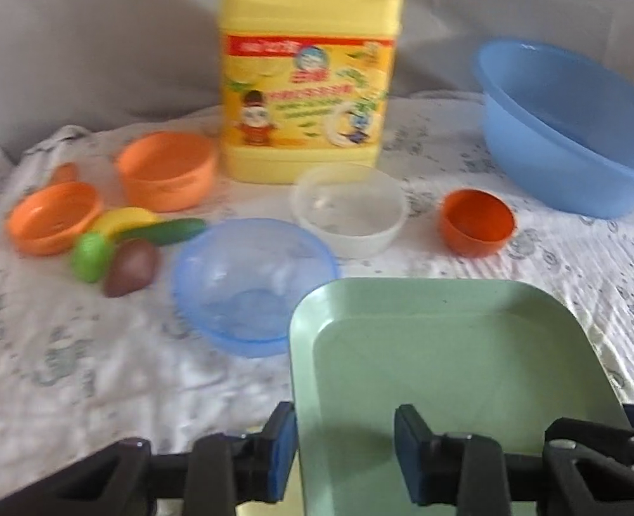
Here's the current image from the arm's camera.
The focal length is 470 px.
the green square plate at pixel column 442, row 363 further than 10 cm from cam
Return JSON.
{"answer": true}
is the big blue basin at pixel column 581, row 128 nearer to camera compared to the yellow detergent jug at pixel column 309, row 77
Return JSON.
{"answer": false}
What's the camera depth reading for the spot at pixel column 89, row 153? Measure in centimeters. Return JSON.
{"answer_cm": 46.8}
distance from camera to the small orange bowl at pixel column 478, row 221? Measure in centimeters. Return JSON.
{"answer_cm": 39.6}
